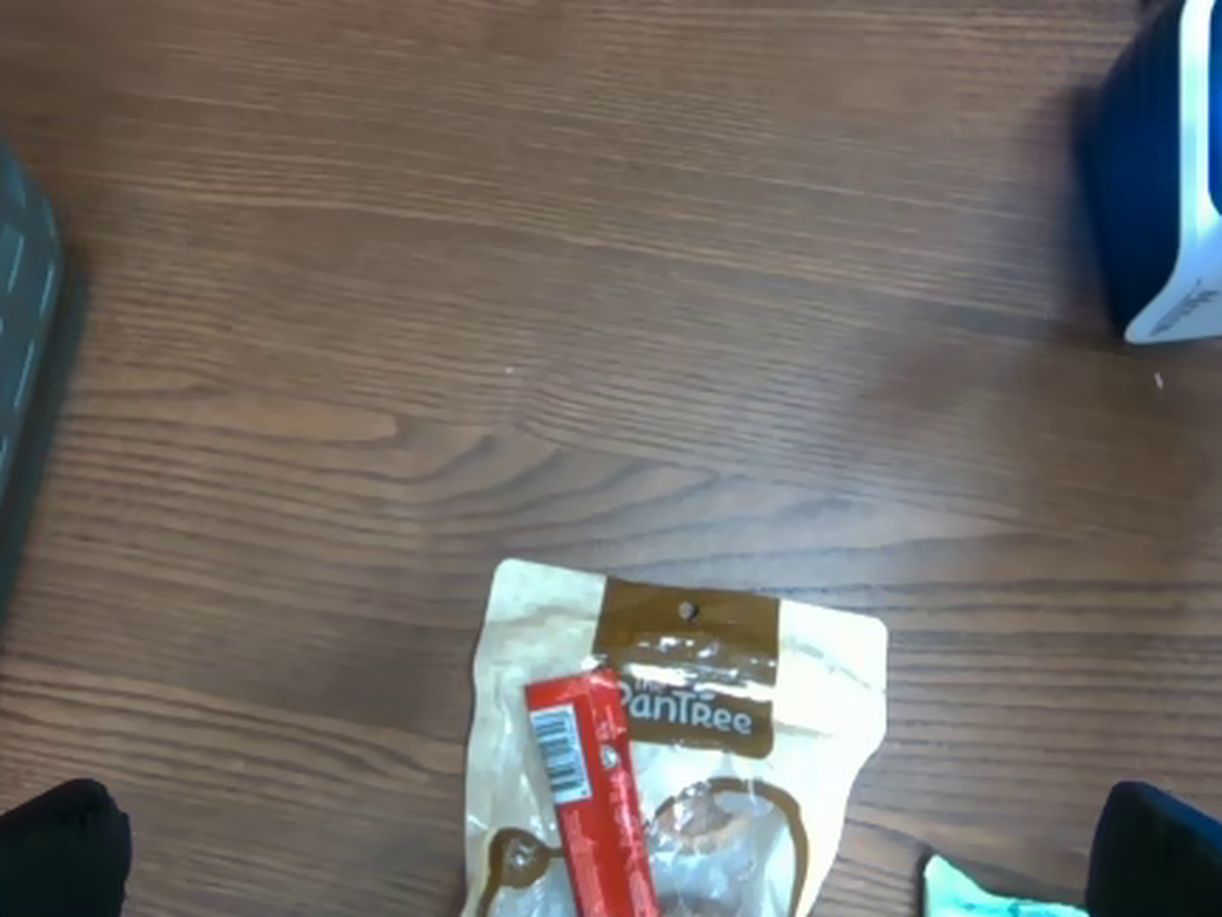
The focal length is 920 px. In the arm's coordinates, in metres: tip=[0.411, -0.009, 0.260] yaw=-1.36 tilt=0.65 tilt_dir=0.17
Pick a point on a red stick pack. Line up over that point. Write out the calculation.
Red stick pack: pixel (577, 703)
Going straight down, the gripper lands at: (572, 736)
Gap right in the picture ≈ 0.001 m
Gap up in the picture ≈ 0.011 m
Picture right, in the arm's axes = (cos(yaw), sin(yaw)) = (cos(-1.36), sin(-1.36)) = (0.209, -0.978)
Picture up, in the arm's axes = (-sin(yaw), cos(yaw)) = (0.978, 0.209)
Move = gap right × picture right + gap up × picture up = 0.001 × (0.209, -0.978) + 0.011 × (0.978, 0.209) = (0.011, 0.001) m
New position = tip + move = (0.411, -0.009) + (0.011, 0.001) = (0.422, -0.008) m
Length of the move = √(0.011² + 0.001²) = 0.011 m
Lined up before the move (within 0.02 m)? 0.011 < 0.02, so yes
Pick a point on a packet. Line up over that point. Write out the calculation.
Packet: pixel (752, 672)
Going straight down, the gripper lands at: (572, 736)
Gap right in the picture ≈ 0.066 m
Gap up in the picture ≈ 0.023 m
Picture right, in the arm's axes = (cos(yaw), sin(yaw)) = (cos(-1.36), sin(-1.36)) = (0.209, -0.978)
Picture up, in the arm's axes = (-sin(yaw), cos(yaw)) = (0.978, 0.209)
Move = gap right × picture right + gap up × picture up = 0.066 × (0.209, -0.978) + 0.023 × (0.978, 0.209) = (0.036, -0.060) m
New position = tip + move = (0.411, -0.009) + (0.036, -0.060) = (0.447, -0.069) m
Length of the move = √(0.036² + (-0.060)²) = 0.070 m
Lined up before the move (within 0.02 m)? 0.070 ≥ 0.02, so no
